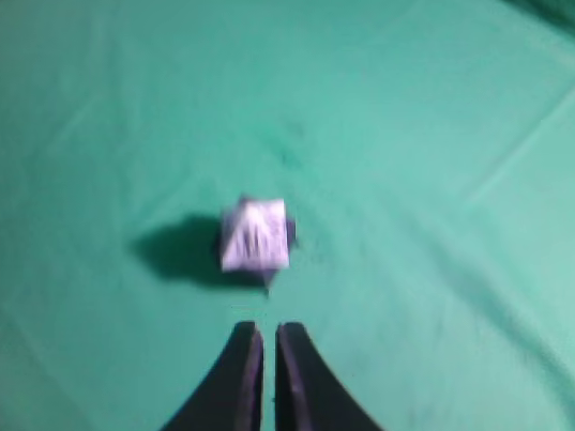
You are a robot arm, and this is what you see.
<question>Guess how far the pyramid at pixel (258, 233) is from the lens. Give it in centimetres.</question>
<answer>The camera sees the pyramid at pixel (258, 233) at a depth of 46.1 centimetres.</answer>
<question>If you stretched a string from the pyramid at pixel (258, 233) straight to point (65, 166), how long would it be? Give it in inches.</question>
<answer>The distance from the pyramid at pixel (258, 233) to point (65, 166) is 10.8 inches.</answer>
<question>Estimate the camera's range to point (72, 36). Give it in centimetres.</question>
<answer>In camera coordinates, point (72, 36) has a depth of 68.3 centimetres.</answer>
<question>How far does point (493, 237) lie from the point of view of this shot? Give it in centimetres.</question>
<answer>Point (493, 237) lies at roughly 53.7 centimetres from the camera.</answer>
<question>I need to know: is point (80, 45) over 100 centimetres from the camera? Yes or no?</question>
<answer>no</answer>
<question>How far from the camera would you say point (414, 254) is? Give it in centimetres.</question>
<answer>Seen from the camera, point (414, 254) lies at a depth of 53.3 centimetres.</answer>
